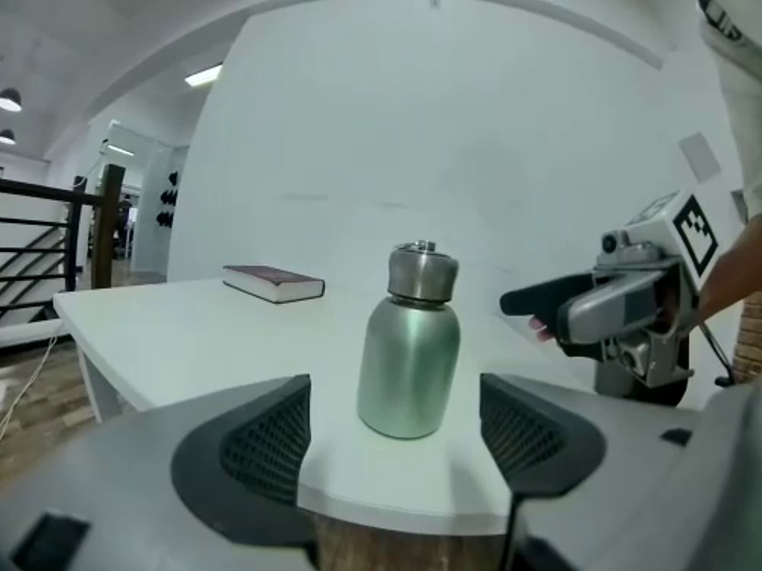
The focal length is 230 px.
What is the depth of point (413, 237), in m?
0.702
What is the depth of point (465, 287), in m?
0.689
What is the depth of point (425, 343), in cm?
14.8
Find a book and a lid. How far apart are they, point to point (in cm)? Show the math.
Book: pixel (272, 284), depth: about 43.9 cm
Lid: pixel (421, 274), depth: about 15.4 cm
Gap across the image: about 28.2 cm
Depth gap = 43.9 - 15.4 = 28.5 cm
Distance = sqrt(gap across the image^2 + depth gap^2) = sqrt(28.2^2 + 28.5^2) = 40.1 cm
